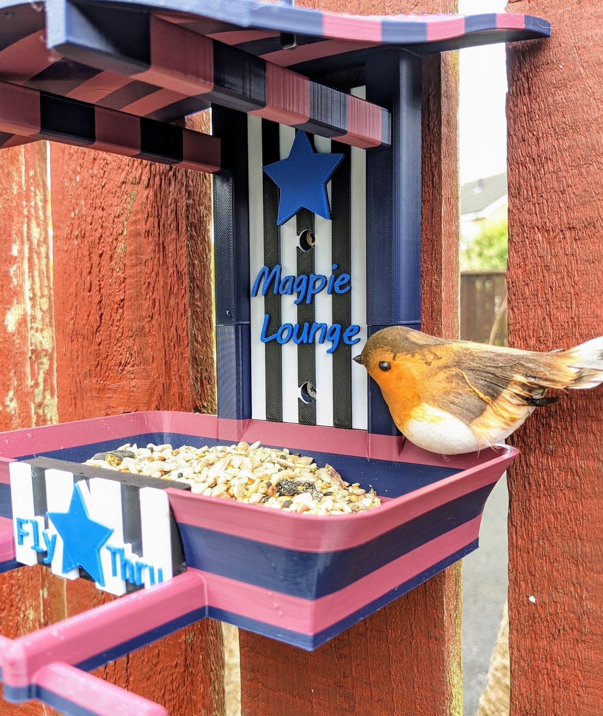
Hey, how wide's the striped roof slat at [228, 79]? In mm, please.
22mm, roughly.
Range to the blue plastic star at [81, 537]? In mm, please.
That's 419mm.
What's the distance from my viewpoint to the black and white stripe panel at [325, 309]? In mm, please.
About 526mm.
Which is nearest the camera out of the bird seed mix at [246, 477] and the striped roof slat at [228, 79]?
The striped roof slat, it seems.
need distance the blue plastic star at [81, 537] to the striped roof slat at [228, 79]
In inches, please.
Somewhere around 7.6in.
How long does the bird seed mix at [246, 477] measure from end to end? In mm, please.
That's around 140mm.
